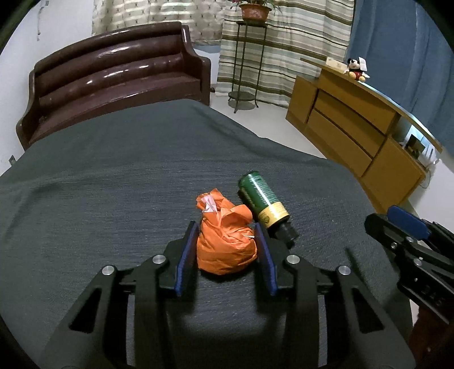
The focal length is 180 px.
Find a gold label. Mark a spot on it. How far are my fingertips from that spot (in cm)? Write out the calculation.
Where the fingertips would meet: pixel (227, 229), depth ≈ 13.1 cm
Gold label: pixel (273, 215), depth ≈ 13.5 cm
Ahead = object depth − fingertip depth = 13.5 − 13.1 = 0.4 cm
Right of the fingertips ≈ 3.7 cm
Down from the fingertips ≈ -1.0 cm
Distance = √(ahead² + right² + down²) = √(0.4² + 3.7² + (-1.0)²) = 3.9 cm
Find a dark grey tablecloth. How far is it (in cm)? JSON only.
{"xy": [113, 184], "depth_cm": 16.4}
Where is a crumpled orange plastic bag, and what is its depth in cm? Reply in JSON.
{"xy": [225, 241], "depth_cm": 9.8}
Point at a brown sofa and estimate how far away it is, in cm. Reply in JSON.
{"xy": [113, 82], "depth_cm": 122.5}
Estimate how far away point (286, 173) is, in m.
0.199
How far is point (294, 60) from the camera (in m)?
1.421
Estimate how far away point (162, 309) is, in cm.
4.8
